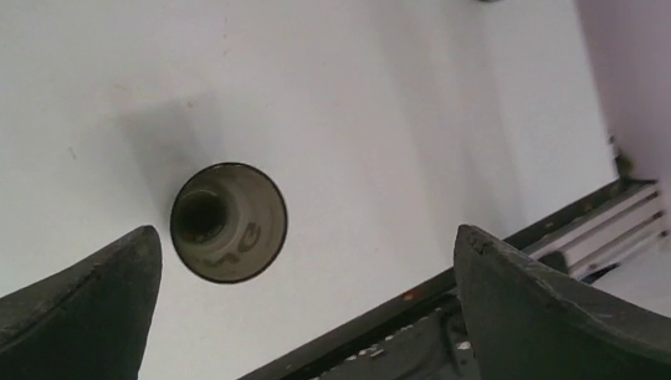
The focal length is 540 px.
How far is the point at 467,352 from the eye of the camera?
23.70 inches

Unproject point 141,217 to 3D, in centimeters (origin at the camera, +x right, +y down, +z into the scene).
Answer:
(-16.5, 2.4, 44.6)

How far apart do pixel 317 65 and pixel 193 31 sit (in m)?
0.124

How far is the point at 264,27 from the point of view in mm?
496

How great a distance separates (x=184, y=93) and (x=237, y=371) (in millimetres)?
256

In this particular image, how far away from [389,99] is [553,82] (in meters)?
0.249

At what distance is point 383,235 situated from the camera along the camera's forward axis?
0.561 m

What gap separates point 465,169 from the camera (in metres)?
0.611

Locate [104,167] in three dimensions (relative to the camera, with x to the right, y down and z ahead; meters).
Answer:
(-0.191, -0.019, 0.432)

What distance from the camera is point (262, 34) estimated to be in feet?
1.628

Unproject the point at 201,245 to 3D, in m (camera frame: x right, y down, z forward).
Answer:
(-0.117, 0.048, 0.464)

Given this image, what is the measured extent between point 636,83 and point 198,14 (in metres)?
0.605

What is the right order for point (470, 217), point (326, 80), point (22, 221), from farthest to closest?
point (470, 217), point (326, 80), point (22, 221)

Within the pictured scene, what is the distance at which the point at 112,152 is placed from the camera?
0.434 metres

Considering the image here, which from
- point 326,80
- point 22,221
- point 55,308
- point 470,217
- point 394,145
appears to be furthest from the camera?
point 470,217

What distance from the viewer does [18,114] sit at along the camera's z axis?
0.401m

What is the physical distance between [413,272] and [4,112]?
0.412 meters

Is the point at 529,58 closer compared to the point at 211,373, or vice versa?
the point at 211,373

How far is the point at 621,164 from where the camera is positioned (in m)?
0.780

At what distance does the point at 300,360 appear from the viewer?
0.520 meters

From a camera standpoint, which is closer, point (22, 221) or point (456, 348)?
point (22, 221)

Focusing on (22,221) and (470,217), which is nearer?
(22,221)

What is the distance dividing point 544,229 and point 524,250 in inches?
1.85
